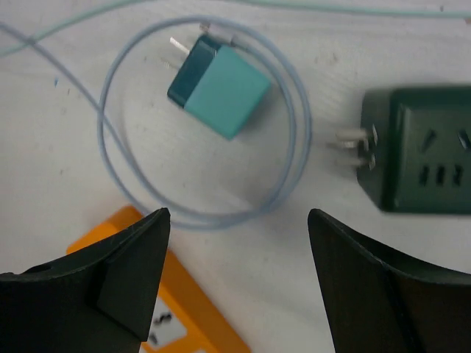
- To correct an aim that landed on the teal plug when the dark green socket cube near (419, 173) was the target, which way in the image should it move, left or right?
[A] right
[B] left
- [A] right
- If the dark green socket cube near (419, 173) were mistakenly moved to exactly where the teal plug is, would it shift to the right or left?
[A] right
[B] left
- [B] left
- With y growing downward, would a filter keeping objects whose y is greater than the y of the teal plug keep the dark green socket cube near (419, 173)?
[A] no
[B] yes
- [B] yes
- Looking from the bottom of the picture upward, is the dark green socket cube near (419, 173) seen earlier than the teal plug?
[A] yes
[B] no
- [A] yes
